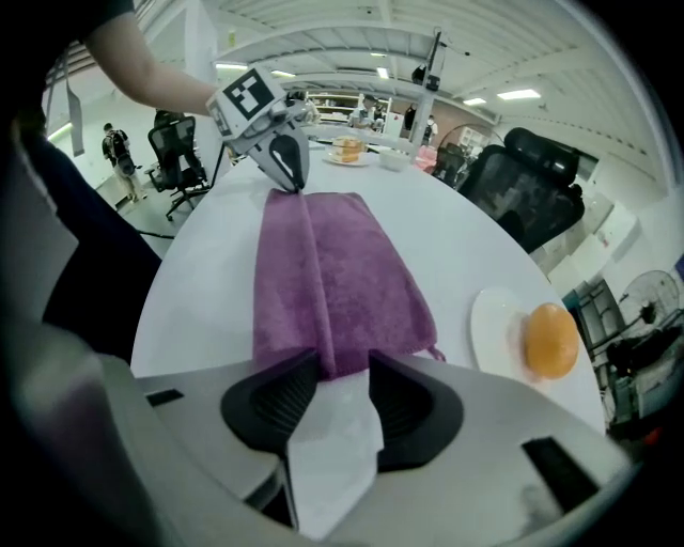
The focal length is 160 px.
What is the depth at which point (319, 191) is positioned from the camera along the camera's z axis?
292 mm

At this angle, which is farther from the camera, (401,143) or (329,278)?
(401,143)

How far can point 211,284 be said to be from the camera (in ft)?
0.470

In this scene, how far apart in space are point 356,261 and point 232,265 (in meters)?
0.141

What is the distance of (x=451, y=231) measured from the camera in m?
0.254

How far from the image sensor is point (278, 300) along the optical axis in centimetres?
13.8

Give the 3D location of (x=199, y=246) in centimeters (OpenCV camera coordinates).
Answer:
(-19.5, -2.9, 17.6)

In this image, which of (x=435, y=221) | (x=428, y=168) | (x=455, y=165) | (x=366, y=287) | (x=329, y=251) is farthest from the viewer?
(x=428, y=168)

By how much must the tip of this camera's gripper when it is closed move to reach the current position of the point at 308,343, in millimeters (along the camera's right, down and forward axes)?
(-19, 6, 9)

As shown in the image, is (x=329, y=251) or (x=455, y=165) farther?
(x=455, y=165)

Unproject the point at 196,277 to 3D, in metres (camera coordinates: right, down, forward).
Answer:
(-0.167, 0.012, 0.146)

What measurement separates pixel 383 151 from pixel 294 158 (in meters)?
0.341

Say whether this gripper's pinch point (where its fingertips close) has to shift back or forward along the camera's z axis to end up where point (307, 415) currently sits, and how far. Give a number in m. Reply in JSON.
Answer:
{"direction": "back", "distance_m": 0.019}

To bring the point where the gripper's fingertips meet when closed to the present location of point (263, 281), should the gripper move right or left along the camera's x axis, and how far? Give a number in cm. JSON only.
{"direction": "left", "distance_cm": 7.1}

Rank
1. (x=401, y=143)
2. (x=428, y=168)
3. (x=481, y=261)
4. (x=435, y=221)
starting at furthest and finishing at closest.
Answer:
(x=428, y=168) > (x=401, y=143) > (x=435, y=221) > (x=481, y=261)

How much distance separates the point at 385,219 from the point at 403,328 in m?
0.175

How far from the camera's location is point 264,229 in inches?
7.88

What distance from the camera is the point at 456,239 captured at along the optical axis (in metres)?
0.238

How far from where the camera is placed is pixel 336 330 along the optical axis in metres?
0.134

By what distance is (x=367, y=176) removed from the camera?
14.86 inches

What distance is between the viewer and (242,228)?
20.5 centimetres

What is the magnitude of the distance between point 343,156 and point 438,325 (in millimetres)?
476

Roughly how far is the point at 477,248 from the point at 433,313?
0.186m

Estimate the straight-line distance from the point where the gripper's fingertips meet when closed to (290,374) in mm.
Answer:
41

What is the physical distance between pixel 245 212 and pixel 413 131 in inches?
71.34

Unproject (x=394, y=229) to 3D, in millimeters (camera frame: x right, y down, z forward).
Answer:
(80, -58, 233)

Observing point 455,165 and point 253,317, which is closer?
point 253,317
